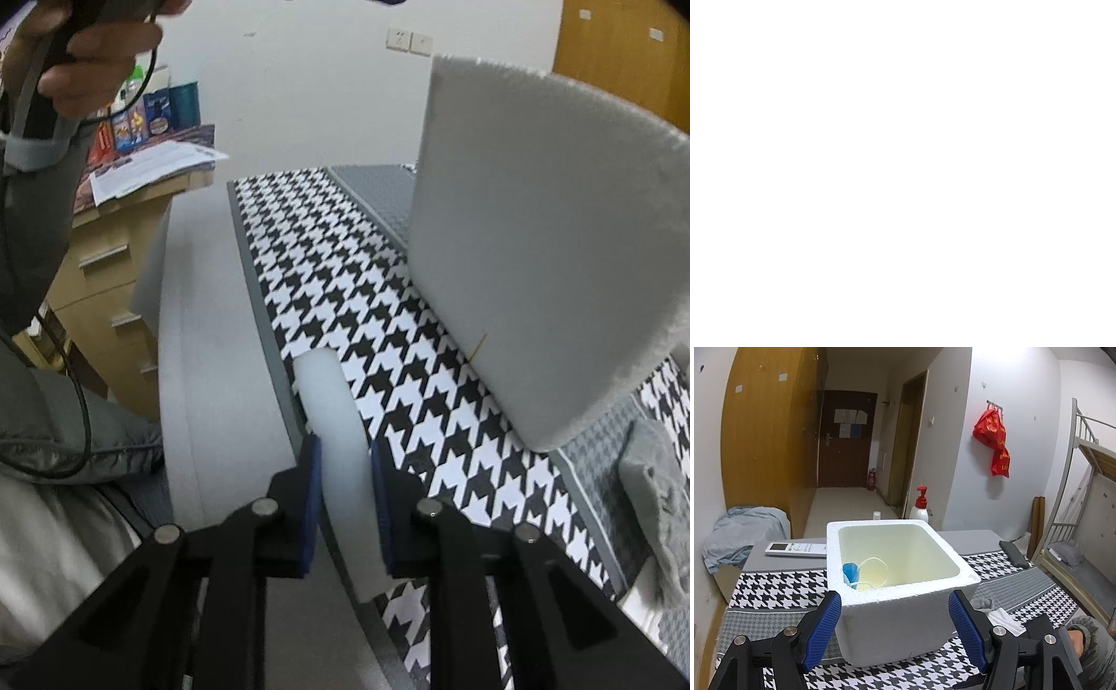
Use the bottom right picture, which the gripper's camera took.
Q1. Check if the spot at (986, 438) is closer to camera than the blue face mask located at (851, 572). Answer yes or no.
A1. no

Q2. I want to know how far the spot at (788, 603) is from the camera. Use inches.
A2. about 11.6in

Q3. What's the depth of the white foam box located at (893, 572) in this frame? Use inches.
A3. about 14.0in

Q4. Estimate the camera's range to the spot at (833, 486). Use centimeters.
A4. about 370.4cm

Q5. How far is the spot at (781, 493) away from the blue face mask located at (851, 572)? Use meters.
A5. about 1.272m

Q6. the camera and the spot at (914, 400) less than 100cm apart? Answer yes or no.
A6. no

